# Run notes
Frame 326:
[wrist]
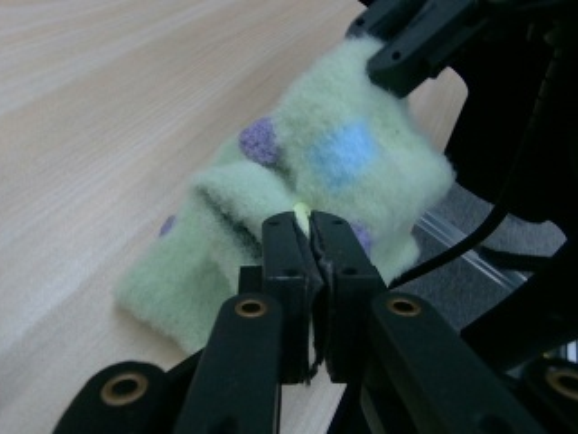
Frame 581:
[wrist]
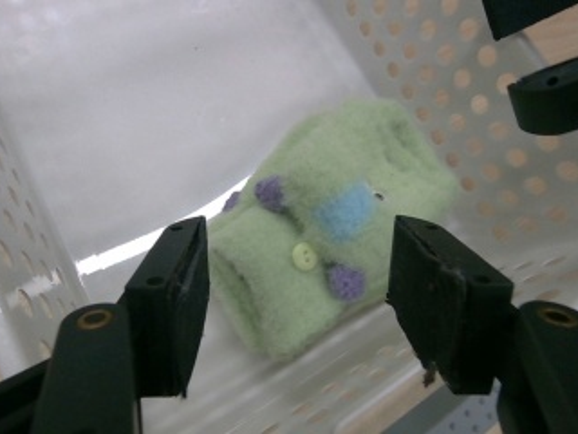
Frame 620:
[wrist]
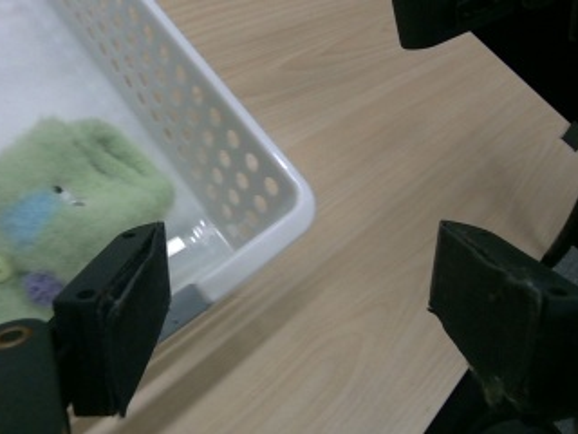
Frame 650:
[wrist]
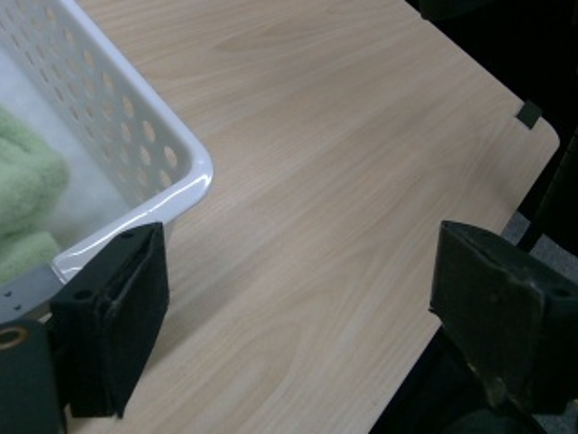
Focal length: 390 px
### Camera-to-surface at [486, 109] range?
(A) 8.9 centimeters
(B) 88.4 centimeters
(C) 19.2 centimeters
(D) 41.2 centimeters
(D) 41.2 centimeters

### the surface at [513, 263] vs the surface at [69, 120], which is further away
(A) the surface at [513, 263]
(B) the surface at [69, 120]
(B) the surface at [69, 120]

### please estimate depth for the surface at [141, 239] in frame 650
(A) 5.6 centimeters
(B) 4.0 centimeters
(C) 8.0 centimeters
(C) 8.0 centimeters

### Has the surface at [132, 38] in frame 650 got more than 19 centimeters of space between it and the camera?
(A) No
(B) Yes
(B) Yes

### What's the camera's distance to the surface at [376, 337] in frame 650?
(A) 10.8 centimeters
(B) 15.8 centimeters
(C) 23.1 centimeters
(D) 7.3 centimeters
(C) 23.1 centimeters

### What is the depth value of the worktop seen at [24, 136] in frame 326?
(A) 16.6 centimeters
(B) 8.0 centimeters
(A) 16.6 centimeters

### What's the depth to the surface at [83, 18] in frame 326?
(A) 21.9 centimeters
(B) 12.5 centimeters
(A) 21.9 centimeters

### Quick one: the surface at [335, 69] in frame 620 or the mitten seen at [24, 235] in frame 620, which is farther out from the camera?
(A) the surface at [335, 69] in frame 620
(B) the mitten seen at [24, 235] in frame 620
(A) the surface at [335, 69] in frame 620

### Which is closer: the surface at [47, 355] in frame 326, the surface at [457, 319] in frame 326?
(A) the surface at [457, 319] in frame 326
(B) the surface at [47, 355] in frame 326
(B) the surface at [47, 355] in frame 326

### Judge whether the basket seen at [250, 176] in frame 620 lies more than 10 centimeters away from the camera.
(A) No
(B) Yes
(B) Yes

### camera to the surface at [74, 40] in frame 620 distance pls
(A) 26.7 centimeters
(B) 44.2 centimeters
(A) 26.7 centimeters

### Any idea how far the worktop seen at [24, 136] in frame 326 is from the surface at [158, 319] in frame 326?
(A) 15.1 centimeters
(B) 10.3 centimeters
(B) 10.3 centimeters

